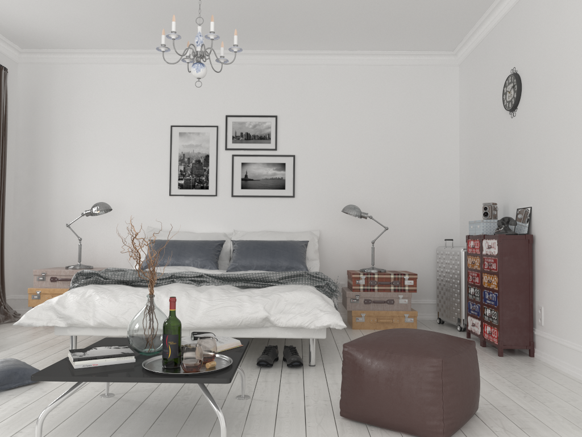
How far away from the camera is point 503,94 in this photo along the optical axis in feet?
14.6

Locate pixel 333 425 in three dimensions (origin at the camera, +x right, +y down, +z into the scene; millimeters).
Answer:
(202, 977, 2377)

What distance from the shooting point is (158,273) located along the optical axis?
160 inches

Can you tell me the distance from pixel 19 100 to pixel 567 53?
220 inches

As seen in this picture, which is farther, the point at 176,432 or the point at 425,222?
the point at 425,222

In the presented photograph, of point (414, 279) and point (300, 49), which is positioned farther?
point (300, 49)

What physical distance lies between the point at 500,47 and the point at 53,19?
4289 mm

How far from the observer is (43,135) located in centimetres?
582

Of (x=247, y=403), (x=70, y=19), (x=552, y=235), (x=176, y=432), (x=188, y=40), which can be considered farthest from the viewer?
(x=188, y=40)

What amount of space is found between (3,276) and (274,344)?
3.22m

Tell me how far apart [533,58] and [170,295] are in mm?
3295

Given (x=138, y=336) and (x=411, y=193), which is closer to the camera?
(x=138, y=336)

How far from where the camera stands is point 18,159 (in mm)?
5808

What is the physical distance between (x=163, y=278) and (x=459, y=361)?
7.74ft

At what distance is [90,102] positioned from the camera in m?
5.83

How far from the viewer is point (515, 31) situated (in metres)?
4.28

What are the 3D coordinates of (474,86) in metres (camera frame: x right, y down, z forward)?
(1.92, -1.38, 5.28)

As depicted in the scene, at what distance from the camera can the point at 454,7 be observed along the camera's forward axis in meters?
4.64

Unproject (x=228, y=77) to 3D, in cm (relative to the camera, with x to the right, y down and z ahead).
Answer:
(-72, -162, 582)

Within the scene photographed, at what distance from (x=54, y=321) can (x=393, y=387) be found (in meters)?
2.33

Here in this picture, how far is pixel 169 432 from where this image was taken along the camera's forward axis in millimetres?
2279

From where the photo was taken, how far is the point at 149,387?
9.74ft

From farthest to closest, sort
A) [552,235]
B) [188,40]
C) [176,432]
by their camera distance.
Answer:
1. [188,40]
2. [552,235]
3. [176,432]
